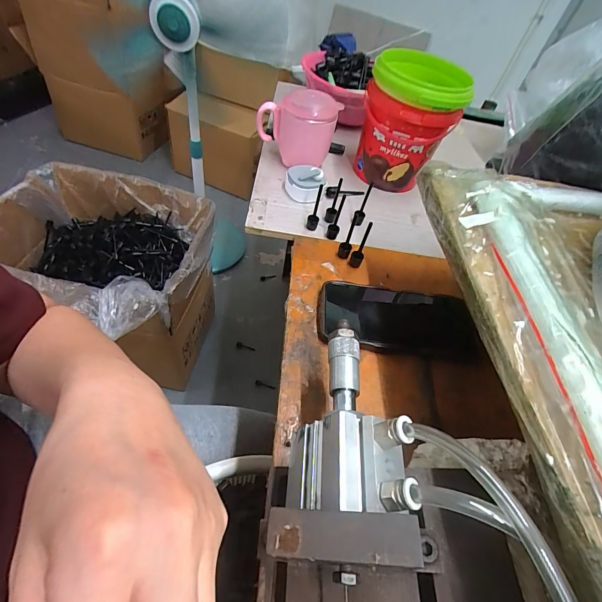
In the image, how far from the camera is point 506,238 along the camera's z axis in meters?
0.241

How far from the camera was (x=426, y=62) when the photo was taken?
0.494 meters

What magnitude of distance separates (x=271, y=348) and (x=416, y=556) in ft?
3.244

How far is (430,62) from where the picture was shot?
494 millimetres

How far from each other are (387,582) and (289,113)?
1.624 ft

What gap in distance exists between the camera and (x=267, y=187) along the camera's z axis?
1.583ft

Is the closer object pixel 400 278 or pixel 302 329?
pixel 302 329

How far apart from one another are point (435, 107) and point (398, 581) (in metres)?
0.474

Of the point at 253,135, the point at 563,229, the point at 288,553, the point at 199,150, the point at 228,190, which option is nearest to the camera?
the point at 288,553

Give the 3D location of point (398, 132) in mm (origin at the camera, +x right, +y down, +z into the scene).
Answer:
(129, -223, 452)

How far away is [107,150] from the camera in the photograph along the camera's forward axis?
170.2 centimetres

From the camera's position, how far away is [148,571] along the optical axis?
98mm

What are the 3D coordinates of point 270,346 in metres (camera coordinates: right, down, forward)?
(-0.100, 0.150, 1.132)

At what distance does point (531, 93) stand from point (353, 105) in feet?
0.950

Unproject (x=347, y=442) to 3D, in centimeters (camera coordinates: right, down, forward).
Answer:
(2.6, 7.9, 19.1)

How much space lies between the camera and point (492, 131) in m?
0.742

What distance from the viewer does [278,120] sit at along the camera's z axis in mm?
486

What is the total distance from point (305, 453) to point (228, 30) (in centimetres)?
164.0

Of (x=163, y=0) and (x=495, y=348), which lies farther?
(x=163, y=0)

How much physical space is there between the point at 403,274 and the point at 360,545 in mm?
312

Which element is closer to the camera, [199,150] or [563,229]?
[563,229]

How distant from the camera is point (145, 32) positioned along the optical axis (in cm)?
78.8

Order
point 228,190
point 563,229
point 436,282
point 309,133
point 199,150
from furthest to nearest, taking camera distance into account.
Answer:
point 228,190
point 199,150
point 309,133
point 436,282
point 563,229
